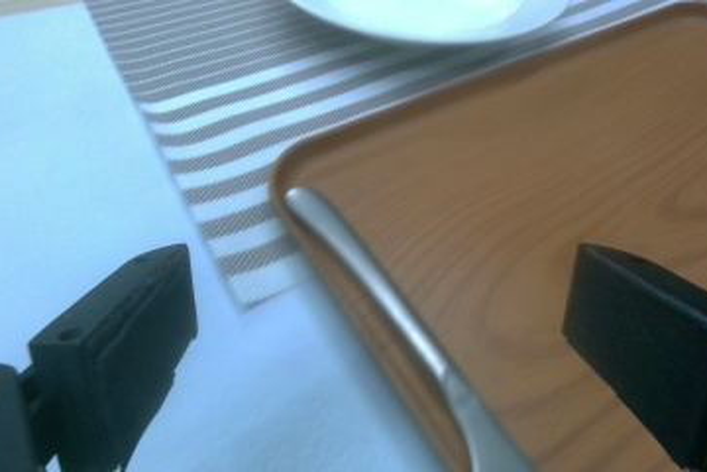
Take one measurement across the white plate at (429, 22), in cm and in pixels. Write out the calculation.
True size: about 13.3 cm
Edges: (328, 22), (548, 22)
Size in the image = 548 - 328 = 220 px
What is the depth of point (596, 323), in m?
0.085
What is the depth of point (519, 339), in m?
0.168
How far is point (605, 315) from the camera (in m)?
0.082
